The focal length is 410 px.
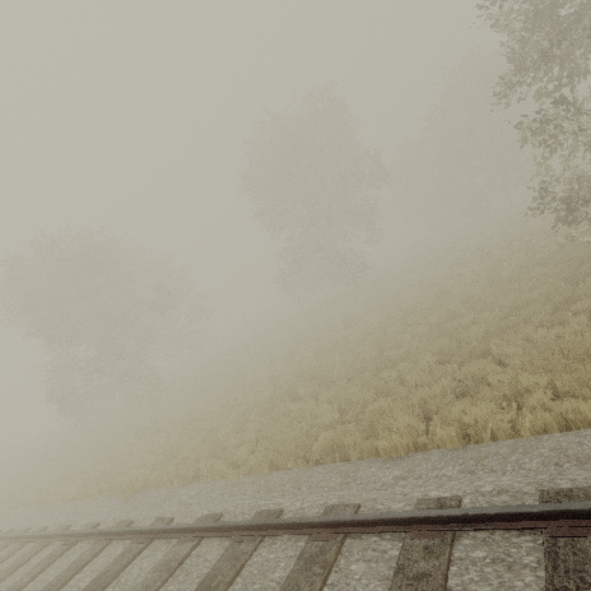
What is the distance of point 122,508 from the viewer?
9746 millimetres

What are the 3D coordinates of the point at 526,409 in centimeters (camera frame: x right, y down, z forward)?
(371, 184, 627)

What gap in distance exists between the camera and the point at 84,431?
2708 centimetres

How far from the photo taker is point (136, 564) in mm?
6535

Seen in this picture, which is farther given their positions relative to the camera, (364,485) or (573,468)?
(364,485)

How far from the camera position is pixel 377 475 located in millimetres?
6102

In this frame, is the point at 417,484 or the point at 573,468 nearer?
the point at 573,468

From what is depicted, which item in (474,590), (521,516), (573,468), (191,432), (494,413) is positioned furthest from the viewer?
(191,432)

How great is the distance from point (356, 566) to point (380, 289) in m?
22.5

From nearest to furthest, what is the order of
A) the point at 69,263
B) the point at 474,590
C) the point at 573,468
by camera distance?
the point at 474,590, the point at 573,468, the point at 69,263

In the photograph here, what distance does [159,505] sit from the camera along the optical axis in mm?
8925

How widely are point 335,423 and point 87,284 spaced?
2044 cm

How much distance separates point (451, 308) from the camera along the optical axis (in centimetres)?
1460

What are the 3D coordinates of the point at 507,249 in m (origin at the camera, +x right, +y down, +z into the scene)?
(9.90, -2.08, 18.96)

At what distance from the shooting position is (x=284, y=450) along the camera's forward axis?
879 centimetres

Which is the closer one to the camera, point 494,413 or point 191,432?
point 494,413

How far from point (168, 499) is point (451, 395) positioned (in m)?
6.68

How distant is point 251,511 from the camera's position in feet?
21.4

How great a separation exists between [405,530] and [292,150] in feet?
94.0

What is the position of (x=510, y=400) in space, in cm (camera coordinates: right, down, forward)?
(408, 202, 744)

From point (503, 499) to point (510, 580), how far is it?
105 centimetres

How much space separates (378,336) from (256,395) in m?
5.07
